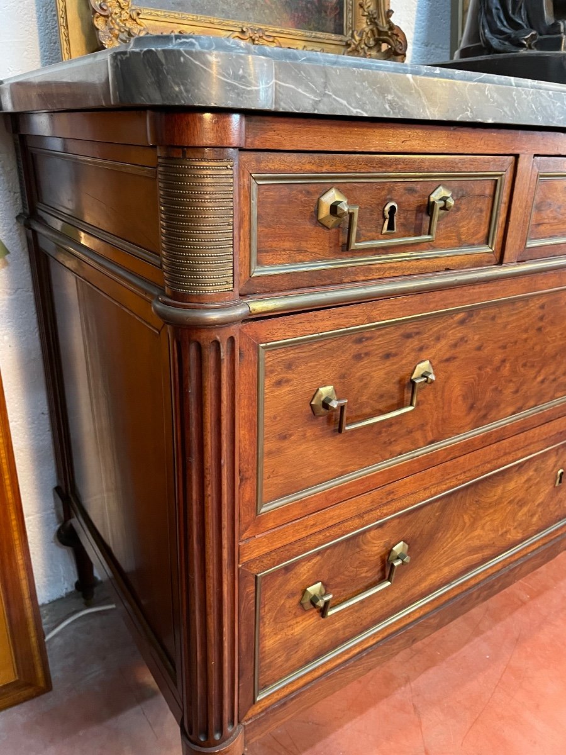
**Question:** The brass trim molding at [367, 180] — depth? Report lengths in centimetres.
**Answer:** About 96.8 cm.

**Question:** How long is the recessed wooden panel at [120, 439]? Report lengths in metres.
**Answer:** About 0.529 m.

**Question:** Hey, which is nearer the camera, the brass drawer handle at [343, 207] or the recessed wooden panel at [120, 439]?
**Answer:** The brass drawer handle.

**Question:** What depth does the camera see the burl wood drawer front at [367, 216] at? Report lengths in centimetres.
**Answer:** About 98.5 cm.

